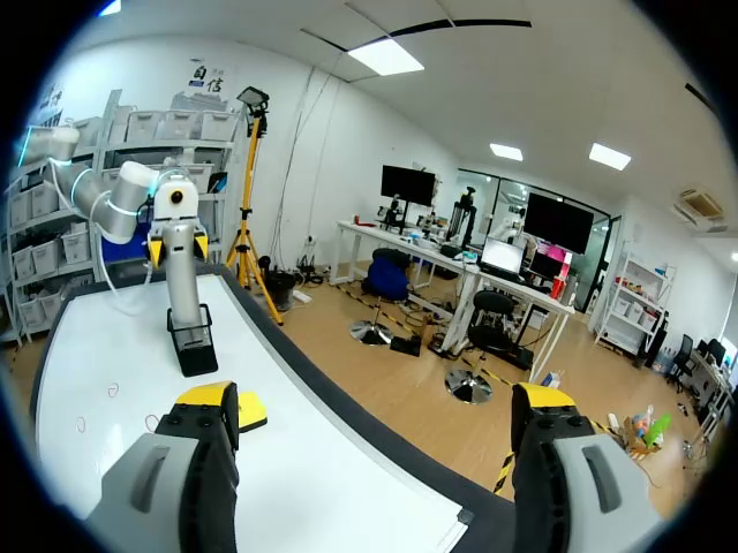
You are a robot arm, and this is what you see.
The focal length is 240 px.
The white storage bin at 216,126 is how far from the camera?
1.278 m
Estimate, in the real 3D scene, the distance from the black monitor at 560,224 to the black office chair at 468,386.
1.486 m
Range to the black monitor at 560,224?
1.518 m
